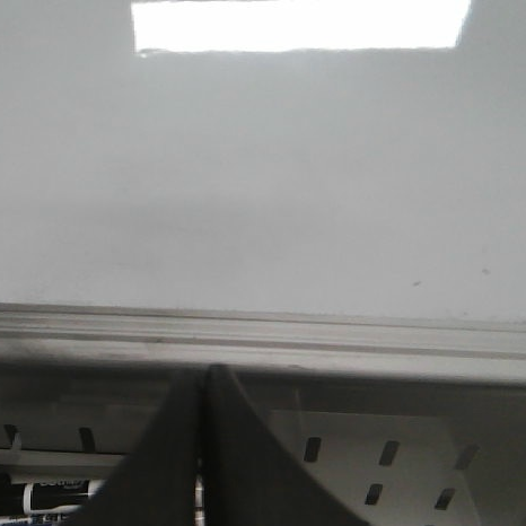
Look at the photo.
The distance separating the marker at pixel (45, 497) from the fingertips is 21.6 centimeters.
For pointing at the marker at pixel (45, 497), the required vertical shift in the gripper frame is down.
